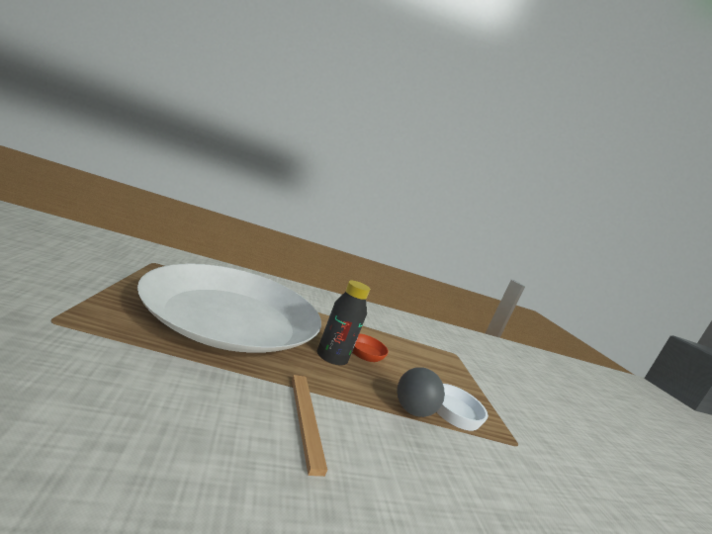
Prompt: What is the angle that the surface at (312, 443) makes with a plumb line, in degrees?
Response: around 90°

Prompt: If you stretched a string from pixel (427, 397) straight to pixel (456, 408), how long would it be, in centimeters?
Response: around 9.6 cm

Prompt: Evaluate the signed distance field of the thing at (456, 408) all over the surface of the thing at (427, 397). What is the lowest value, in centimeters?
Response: around 0.9 cm

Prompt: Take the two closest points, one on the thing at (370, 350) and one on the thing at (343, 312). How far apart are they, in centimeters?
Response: around 1.0 cm

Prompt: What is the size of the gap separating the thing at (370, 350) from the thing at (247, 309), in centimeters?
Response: around 5.2 cm

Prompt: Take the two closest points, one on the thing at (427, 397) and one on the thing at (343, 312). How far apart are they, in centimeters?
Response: around 7.8 cm

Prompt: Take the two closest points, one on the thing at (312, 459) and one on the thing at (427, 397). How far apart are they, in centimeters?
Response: around 10.8 cm

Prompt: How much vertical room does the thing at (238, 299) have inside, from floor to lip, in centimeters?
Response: around 2.7 cm

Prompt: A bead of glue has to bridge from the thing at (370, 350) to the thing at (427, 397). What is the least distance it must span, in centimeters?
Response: around 6.9 cm

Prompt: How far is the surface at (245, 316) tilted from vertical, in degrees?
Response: around 90°

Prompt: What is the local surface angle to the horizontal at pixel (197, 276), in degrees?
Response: around 38°

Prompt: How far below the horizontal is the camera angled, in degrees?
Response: around 13°

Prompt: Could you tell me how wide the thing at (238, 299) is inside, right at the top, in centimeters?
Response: around 23.5 cm

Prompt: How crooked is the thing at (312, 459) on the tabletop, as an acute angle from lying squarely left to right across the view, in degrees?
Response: around 74°

